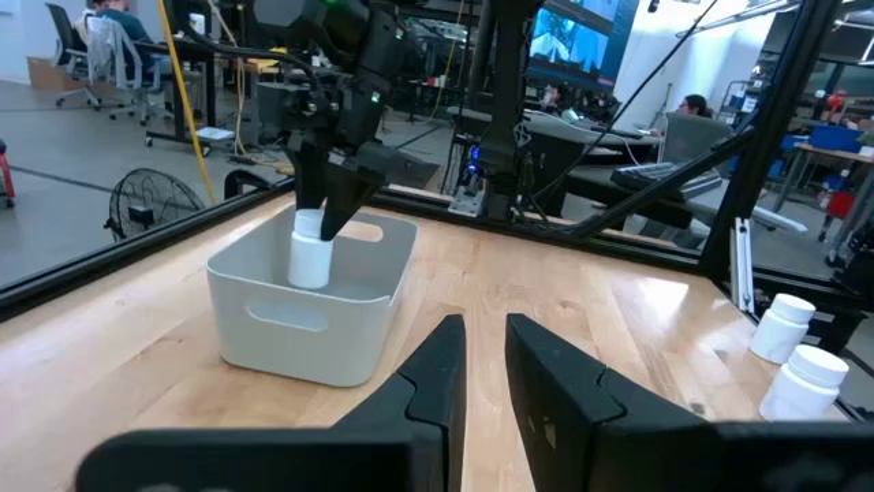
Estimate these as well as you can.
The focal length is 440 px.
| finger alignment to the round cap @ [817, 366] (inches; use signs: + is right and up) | [11.8, -6.2] |
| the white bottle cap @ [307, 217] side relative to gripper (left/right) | left |
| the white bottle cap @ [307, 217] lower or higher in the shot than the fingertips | higher |
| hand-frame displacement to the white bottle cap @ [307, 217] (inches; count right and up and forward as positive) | [-5.4, -2.3, 12.1] |
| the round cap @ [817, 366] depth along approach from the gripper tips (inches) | 8.3 |
